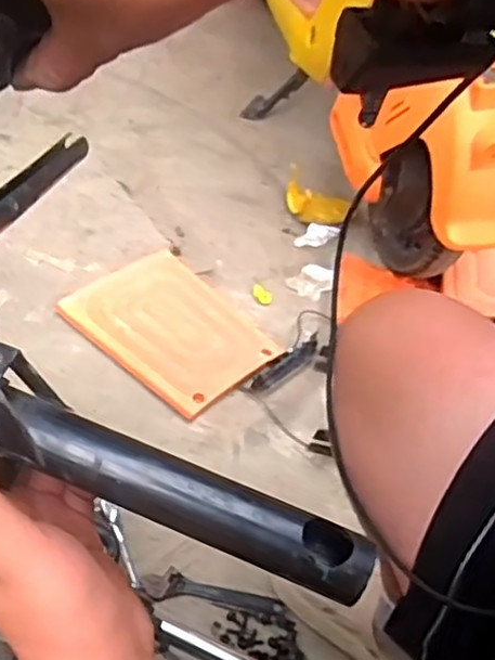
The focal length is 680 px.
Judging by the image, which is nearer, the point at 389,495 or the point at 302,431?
the point at 389,495

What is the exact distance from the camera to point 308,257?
57.31 inches

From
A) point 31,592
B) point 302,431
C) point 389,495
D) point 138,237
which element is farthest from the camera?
point 138,237

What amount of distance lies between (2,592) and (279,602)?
2.457 ft

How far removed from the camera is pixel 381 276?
4.751ft

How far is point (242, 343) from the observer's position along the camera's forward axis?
3.985 ft

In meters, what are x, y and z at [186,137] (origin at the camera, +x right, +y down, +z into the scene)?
(-0.149, -0.421, 1.586)

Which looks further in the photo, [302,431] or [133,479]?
[302,431]

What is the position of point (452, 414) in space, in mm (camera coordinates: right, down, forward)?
(147, 67, 548)

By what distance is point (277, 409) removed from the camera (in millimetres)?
1152

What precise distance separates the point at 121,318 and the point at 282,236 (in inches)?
17.95

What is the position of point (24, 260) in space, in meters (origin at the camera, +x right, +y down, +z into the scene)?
(-0.420, -0.128, 1.246)

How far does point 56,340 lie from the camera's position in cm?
116.6

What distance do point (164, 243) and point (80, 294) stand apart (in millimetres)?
258

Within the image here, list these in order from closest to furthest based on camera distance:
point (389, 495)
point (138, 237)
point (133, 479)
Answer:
point (133, 479) < point (389, 495) < point (138, 237)

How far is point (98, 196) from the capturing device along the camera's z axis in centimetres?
145.2

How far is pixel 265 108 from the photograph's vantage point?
5.561ft

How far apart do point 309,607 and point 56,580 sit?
0.733 metres

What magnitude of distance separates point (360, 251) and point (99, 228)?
0.567 meters

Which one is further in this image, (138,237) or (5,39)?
(138,237)

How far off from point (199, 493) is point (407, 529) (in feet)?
1.020

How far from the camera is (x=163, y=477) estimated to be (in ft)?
0.923

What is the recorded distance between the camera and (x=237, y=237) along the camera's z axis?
57.37 inches
